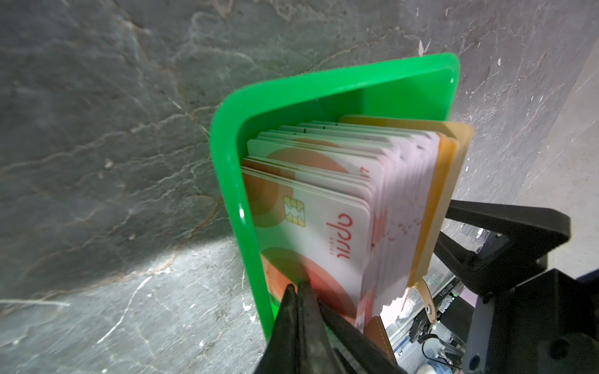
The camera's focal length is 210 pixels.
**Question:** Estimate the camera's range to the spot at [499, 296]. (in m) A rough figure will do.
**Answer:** Around 0.12 metres.

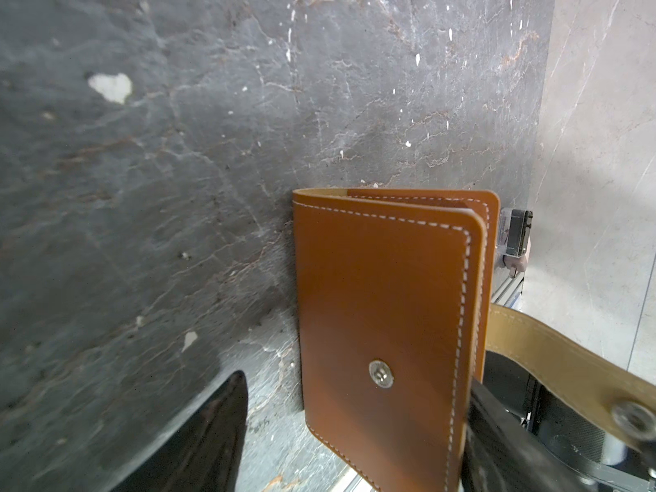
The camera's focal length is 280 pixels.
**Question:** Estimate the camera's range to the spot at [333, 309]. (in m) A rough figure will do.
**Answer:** Around 0.11 metres.

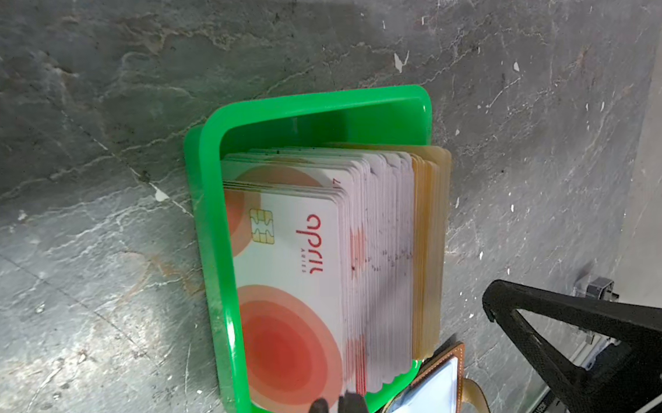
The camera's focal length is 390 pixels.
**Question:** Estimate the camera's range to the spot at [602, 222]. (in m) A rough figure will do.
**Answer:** Around 0.50 metres.

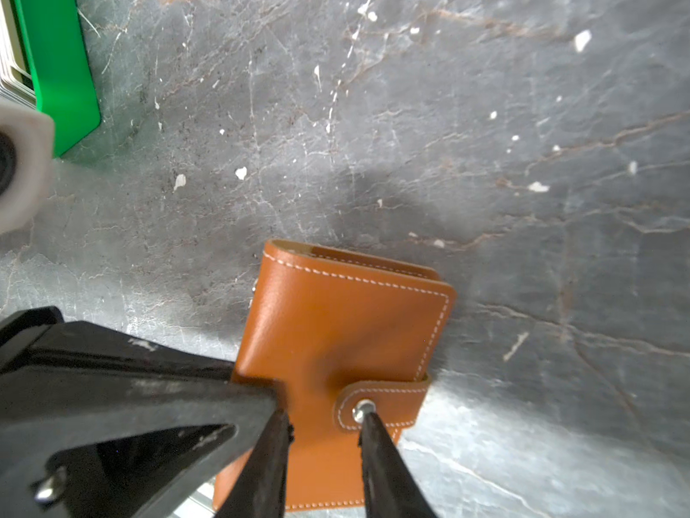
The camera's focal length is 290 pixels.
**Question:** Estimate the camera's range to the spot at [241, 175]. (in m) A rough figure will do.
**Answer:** Around 0.17 metres.

